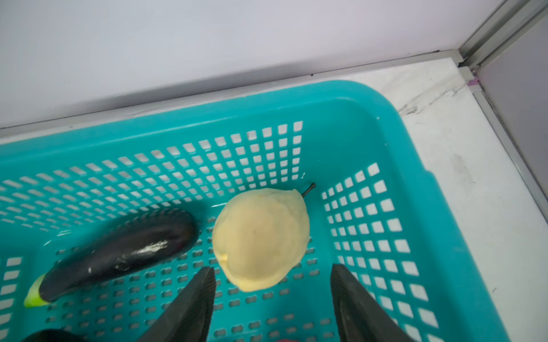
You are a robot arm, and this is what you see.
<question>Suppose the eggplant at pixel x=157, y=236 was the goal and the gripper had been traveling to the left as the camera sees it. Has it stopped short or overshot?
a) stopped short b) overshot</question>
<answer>a)</answer>
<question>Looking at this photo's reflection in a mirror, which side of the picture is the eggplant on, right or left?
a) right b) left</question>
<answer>a)</answer>
